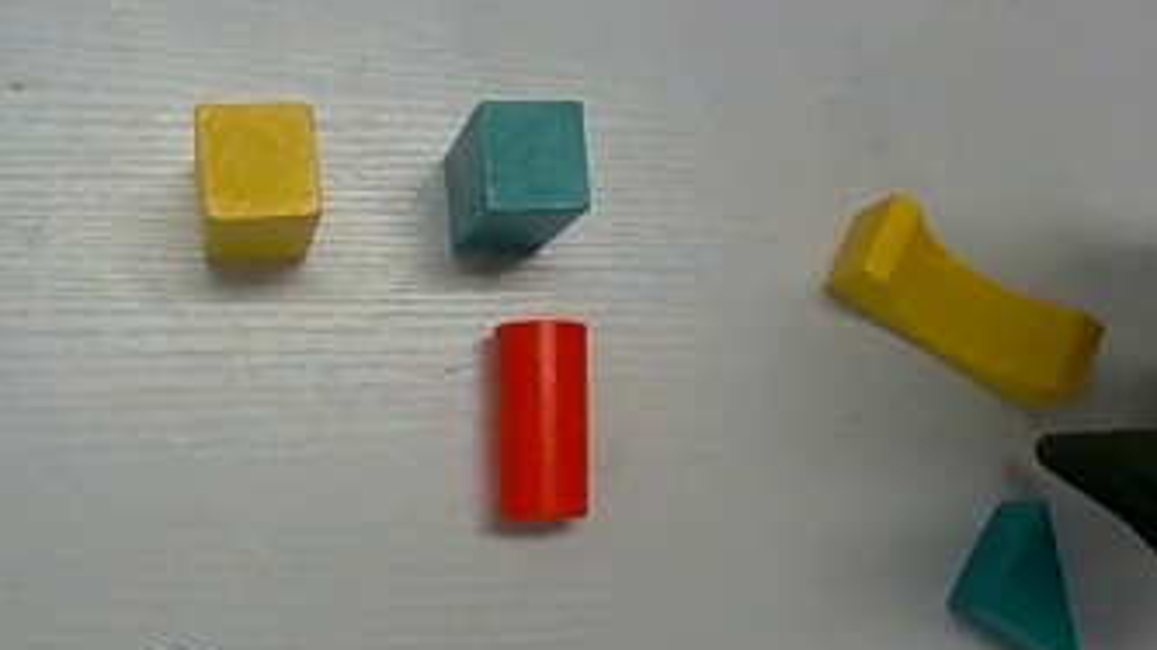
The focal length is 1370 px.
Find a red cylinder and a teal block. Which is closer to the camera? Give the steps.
Red cylinder: at (540, 366), depth ≈ 34.2 cm
Teal block: at (1009, 592), depth ≈ 38.4 cm
Depths: 34.2 < 38.4
Closer: red cylinder
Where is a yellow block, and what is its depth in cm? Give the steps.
Pixel: (1026, 345)
Edge pixels: (850, 233), (1086, 380)
Span in the image = √((1086 − 850)² + (380 − 233)²) = 278 px
Physical span ≈ 8.2 cm
Distance from the camera = focal length × physical span / span in the image = 1370 × 8.2 / 278 = 40.4 cm
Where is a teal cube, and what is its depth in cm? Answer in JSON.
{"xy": [515, 172], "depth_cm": 31.1}
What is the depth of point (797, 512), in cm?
38.8
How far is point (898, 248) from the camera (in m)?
0.37
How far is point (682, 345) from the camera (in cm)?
37.7
